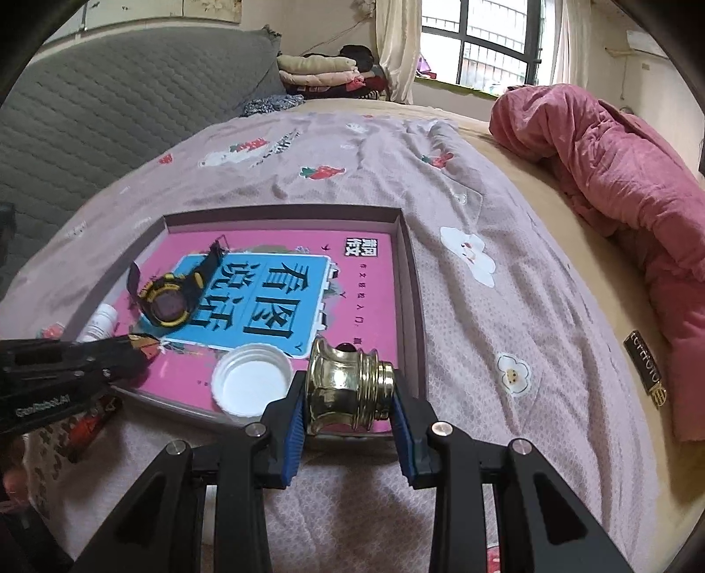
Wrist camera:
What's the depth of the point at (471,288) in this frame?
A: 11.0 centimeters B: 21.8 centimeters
B
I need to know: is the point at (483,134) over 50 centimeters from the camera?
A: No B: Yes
B
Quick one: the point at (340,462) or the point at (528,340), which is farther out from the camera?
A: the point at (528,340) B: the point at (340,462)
A
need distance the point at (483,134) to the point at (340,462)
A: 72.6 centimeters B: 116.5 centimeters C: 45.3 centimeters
B
